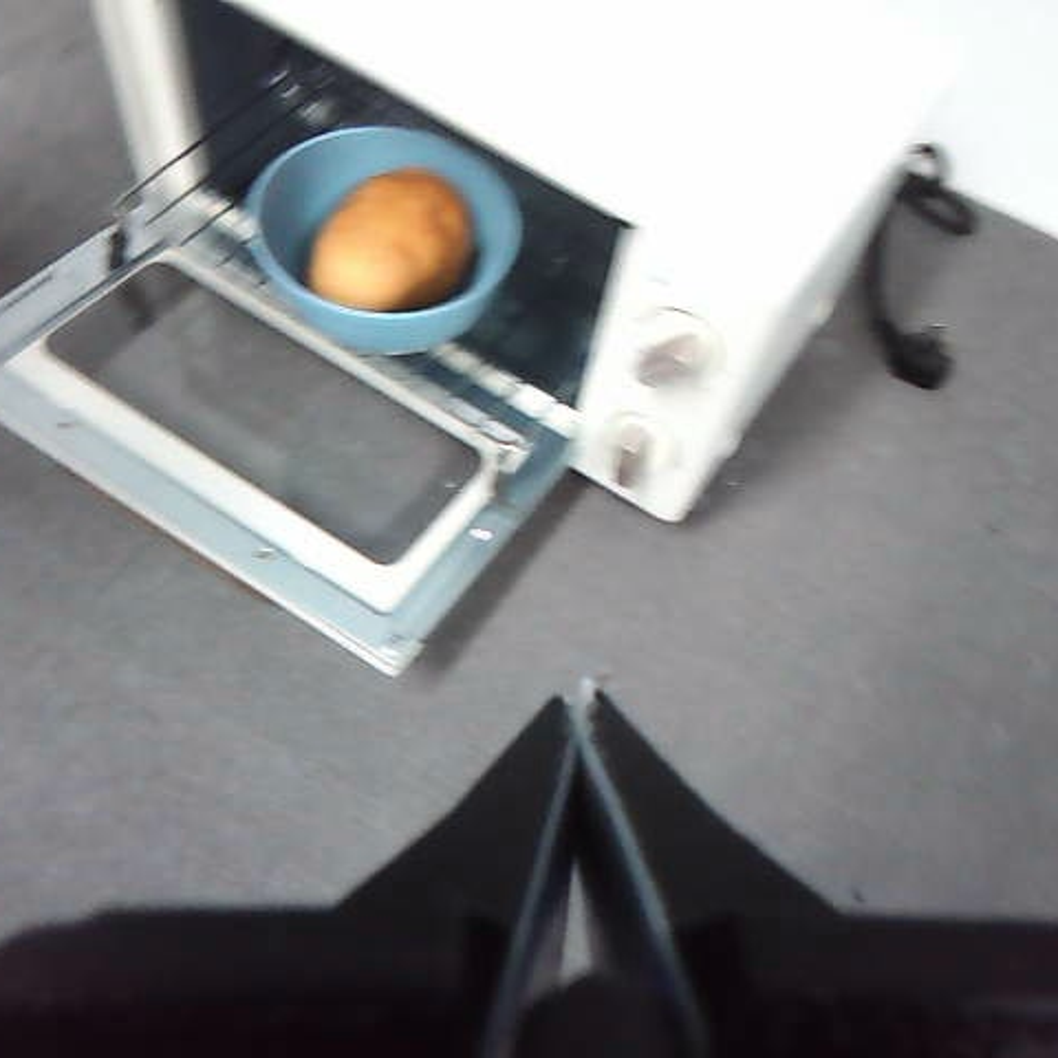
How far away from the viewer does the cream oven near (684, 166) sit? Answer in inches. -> 15.9
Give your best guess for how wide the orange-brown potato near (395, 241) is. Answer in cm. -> 7.7
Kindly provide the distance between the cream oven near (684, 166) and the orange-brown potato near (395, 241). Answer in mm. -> 132
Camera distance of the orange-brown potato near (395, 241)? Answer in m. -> 0.443
